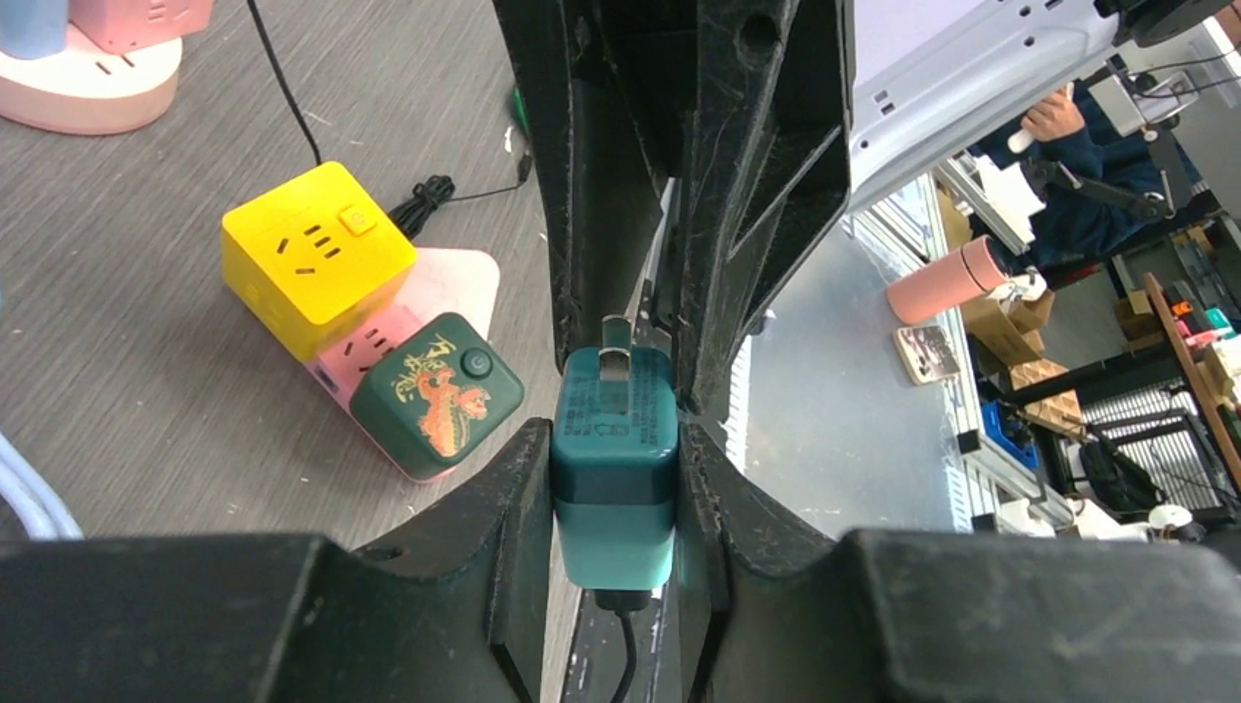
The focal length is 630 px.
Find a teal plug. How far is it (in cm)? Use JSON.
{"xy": [613, 431], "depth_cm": 12.8}
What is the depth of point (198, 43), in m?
0.372
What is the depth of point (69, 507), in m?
0.254
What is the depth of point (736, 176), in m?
0.130
